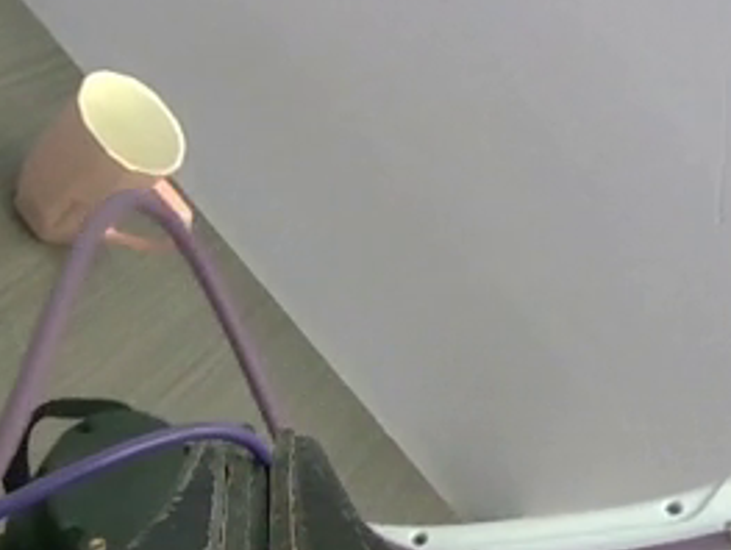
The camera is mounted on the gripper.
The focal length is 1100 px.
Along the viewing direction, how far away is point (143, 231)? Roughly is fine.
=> Somewhere near 84 cm.
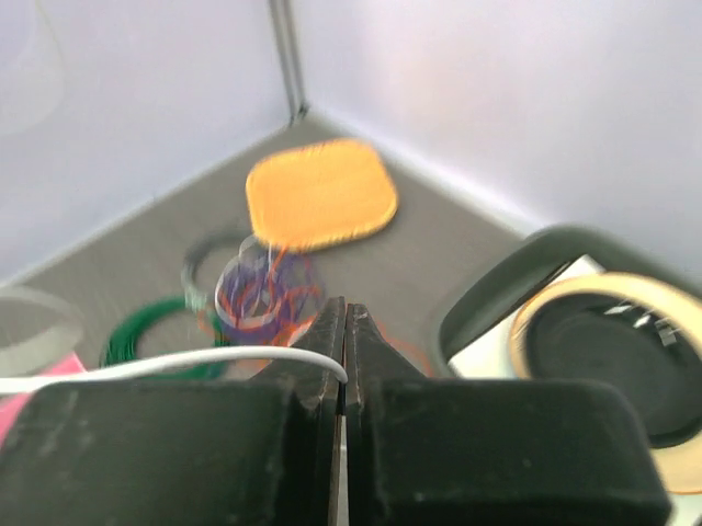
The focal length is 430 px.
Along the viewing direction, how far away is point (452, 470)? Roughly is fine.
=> Somewhere near 3 cm.
